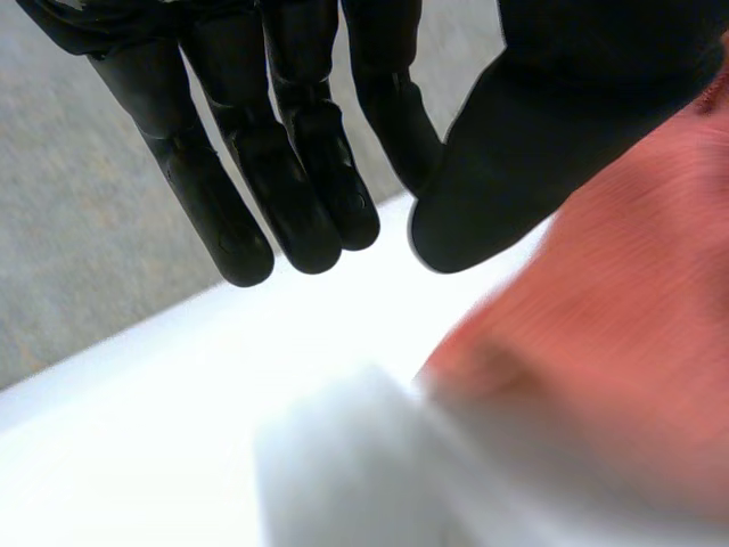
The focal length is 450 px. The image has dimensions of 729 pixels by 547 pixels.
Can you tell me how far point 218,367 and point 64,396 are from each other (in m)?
0.20

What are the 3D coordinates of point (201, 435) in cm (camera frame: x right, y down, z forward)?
(-11.9, 11.5, 32.1)

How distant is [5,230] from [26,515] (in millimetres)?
369

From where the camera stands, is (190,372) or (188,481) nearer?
(188,481)

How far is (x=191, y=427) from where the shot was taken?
334 millimetres

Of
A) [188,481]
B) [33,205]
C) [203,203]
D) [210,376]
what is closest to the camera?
[203,203]

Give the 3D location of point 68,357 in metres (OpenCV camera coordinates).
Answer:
(-0.391, 0.106, 0.585)

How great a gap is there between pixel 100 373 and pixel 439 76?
0.60 m

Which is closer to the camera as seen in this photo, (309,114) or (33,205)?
(309,114)

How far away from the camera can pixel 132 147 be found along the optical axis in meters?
0.55

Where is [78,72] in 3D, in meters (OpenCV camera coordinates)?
(-0.334, -0.238, 0.515)

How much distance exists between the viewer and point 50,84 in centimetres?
50.9

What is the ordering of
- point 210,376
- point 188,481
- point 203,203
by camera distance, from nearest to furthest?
point 203,203 → point 188,481 → point 210,376

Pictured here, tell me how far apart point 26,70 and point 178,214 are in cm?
22.1

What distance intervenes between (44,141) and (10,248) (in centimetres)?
13.6

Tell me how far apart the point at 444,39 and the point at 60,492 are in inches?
27.24

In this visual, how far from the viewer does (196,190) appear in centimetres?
12.0

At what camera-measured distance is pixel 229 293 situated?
0.57m

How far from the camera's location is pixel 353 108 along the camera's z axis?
63.5 cm

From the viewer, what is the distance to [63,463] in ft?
1.16

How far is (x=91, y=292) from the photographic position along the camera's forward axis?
57.9cm

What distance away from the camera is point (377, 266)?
0.48 metres

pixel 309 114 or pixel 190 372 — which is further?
pixel 190 372
